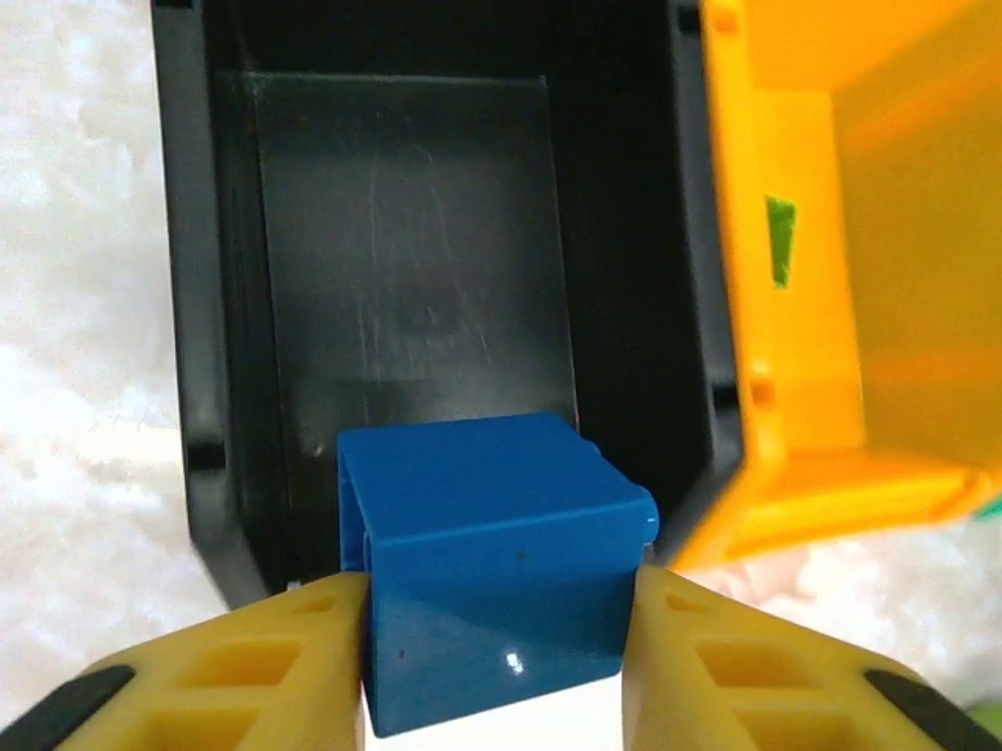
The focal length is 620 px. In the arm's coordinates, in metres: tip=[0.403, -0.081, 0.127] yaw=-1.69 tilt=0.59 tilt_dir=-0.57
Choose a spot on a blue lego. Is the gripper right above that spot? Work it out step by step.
Blue lego: pixel (498, 538)
Where the gripper would land: (495, 605)
Error right in the image: about -0.005 m
Error up in the image: about 0.014 m
Image right, in the arm's axes = (cos(yaw), sin(yaw)) = (cos(-1.69), sin(-1.69)) = (-0.119, -0.993)
Image up, in the arm's axes = (-sin(yaw), cos(yaw)) = (0.993, -0.119)
Move = error right * image right + error up * image up = -0.005 * (-0.119, -0.993) + 0.014 * (0.993, -0.119) = (0.014, 0.003) m
New position = tip + move = (0.403, -0.081) + (0.014, 0.003) = (0.417, -0.078) m
Distance to move = sqrt(0.014^2 + 0.003^2) = 0.014 m
Lined up (within 0.02 m)? 0.014 < 0.02, so yes
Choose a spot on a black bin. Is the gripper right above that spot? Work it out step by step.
Black bin: pixel (443, 210)
Where the gripper would land: (495, 605)
Error right in the image: about 0.013 m (measured parallel to the ground, though from here the point appears left of the landing spot)
Error up in the image: about 0.099 m
Image right, in the arm's axes = (cos(yaw), sin(yaw)) = (cos(-1.69), sin(-1.69)) = (-0.119, -0.993)
Image up, in the arm's axes = (-sin(yaw), cos(yaw)) = (0.993, -0.119)
Move = error right * image right + error up * image up = 0.013 * (-0.119, -0.993) + 0.099 * (0.993, -0.119) = (0.097, -0.025) m
New position = tip + move = (0.403, -0.081) + (0.097, -0.025) = (0.500, -0.106) m
Distance to move = sqrt(0.097^2 + (-0.025)^2) = 0.100 m
Lined up (within 0.02 m)? 0.100 >= 0.02, so no
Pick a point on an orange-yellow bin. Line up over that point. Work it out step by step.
Orange-yellow bin: pixel (857, 108)
Where the gripper would land: (495, 605)
Error right in the image: about 0.168 m
Error up in the image: about 0.149 m
Image right, in the arm's axes = (cos(yaw), sin(yaw)) = (cos(-1.69), sin(-1.69)) = (-0.119, -0.993)
Image up, in the arm's axes = (-sin(yaw), cos(yaw)) = (0.993, -0.119)
Move = error right * image right + error up * image up = 0.168 * (-0.119, -0.993) + 0.149 * (0.993, -0.119) = (0.128, -0.185) m
New position = tip + move = (0.403, -0.081) + (0.128, -0.185) = (0.531, -0.266) m
Distance to move = sqrt(0.128^2 + (-0.185)^2) = 0.225 m
Lined up to begin with (within 0.02 m)? 0.225 >= 0.02, so no
